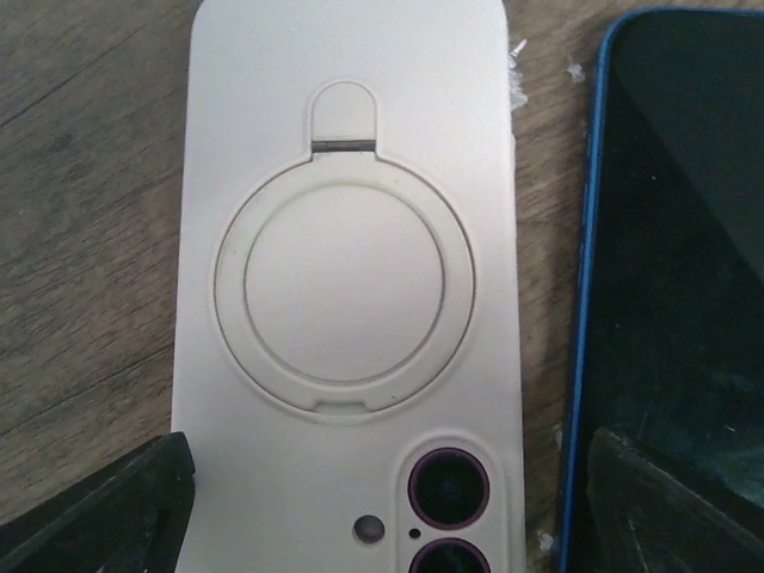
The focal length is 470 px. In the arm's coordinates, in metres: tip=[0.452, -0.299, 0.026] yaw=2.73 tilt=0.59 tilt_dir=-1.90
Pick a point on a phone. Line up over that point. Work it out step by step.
Phone: pixel (666, 345)
Going straight down, the gripper lands at: (389, 460)
Offset right in the image ≈ 0.060 m
Offset up in the image ≈ 0.023 m
Image right, in the arm's axes = (cos(yaw), sin(yaw)) = (cos(2.73), sin(2.73)) = (-0.916, 0.400)
Image up, in the arm's axes = (-sin(yaw), cos(yaw)) = (-0.400, -0.916)
Move = offset right · image right + offset up · image up = 0.060 · (-0.916, 0.400) + 0.023 · (-0.400, -0.916) = (-0.064, 0.003) m
New position = tip + move = (0.452, -0.299) + (-0.064, 0.003) = (0.388, -0.296) m
Distance to move = √((-0.064)² + 0.003²) = 0.064 m
Lined up already (within 0.02 m)? 0.064 ≥ 0.02, so no
